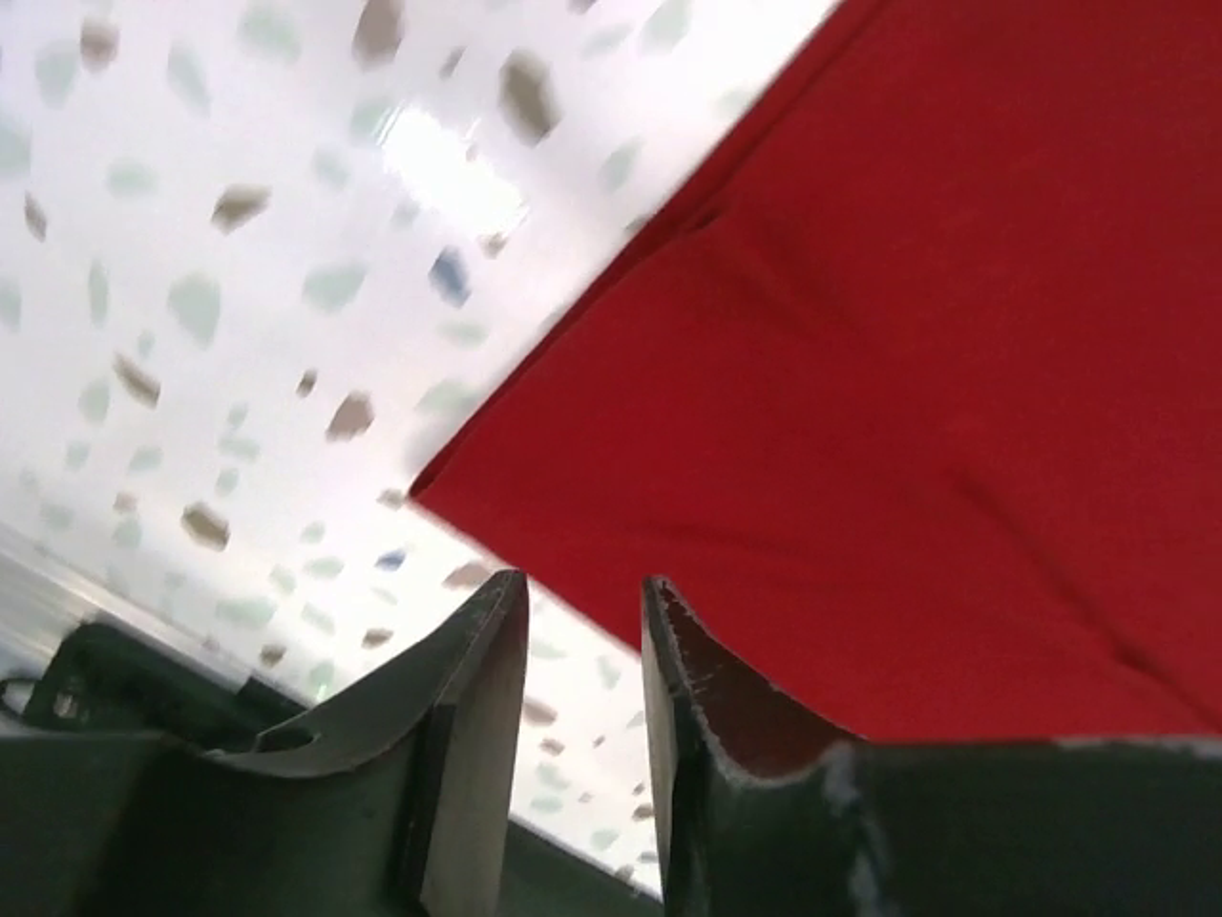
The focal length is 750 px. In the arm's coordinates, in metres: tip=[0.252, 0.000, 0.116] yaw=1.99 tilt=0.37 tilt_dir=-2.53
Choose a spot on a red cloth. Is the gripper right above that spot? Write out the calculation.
Red cloth: at (888, 396)
Where the gripper would land: (617, 394)
Offset right in the image ≈ 0.086 m
Offset up in the image ≈ 0.003 m
Image right, in the arm's axes = (cos(yaw), sin(yaw)) = (cos(1.99), sin(1.99)) = (-0.407, 0.913)
Image up, in the arm's axes = (-sin(yaw), cos(yaw)) = (-0.913, -0.407)
Move = offset right × image right + offset up × image up = 0.086 × (-0.407, 0.913) + 0.003 × (-0.913, -0.407) = (-0.038, 0.077) m
New position = tip + move = (0.252, 0.000) + (-0.038, 0.077) = (0.214, 0.077) m
Distance to move = √((-0.038)² + 0.077²) = 0.086 m
Lined up (within 0.02 m)? 0.086 ≥ 0.02, so no
